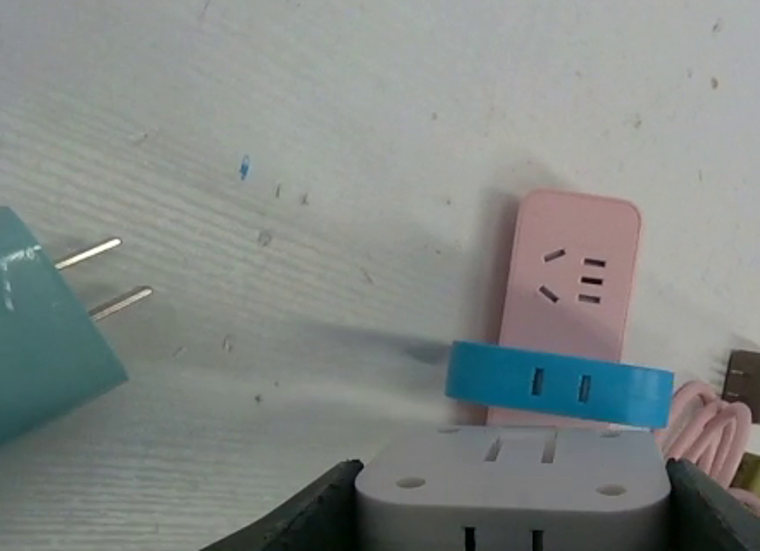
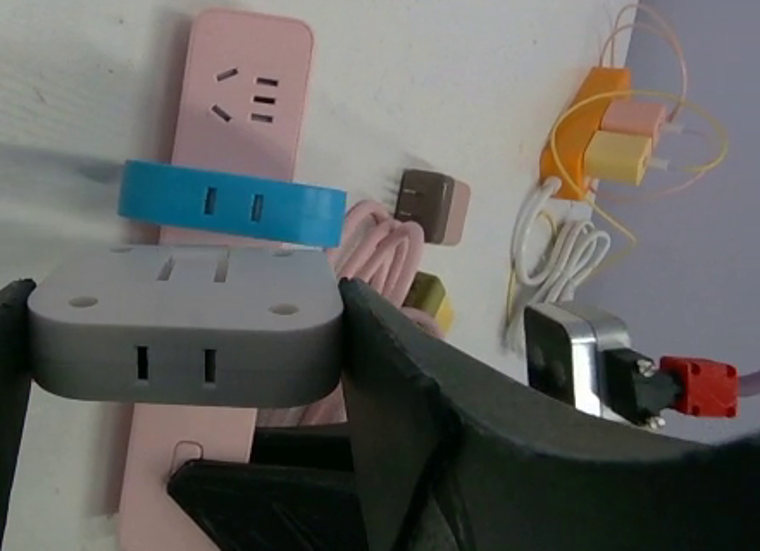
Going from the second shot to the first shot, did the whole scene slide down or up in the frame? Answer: down
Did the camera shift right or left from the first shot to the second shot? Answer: right
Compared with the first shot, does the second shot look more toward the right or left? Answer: right
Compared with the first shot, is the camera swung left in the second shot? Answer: no
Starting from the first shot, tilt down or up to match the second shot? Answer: down
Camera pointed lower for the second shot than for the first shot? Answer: yes
